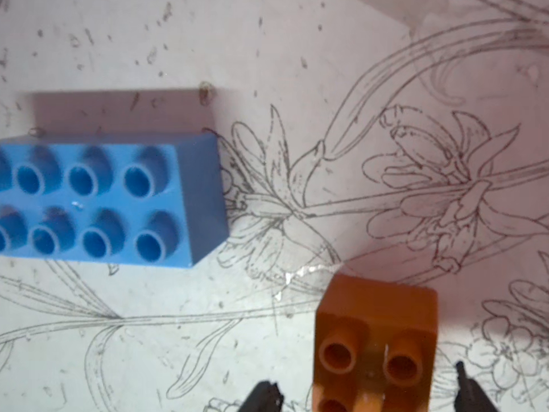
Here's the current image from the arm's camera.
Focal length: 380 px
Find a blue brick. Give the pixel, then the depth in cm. (94, 200), 11.6 centimeters
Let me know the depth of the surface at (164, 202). 10.8 centimeters
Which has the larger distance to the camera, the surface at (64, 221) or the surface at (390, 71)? The surface at (64, 221)
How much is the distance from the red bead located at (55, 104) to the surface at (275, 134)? Red bead not found
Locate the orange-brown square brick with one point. (375, 360)
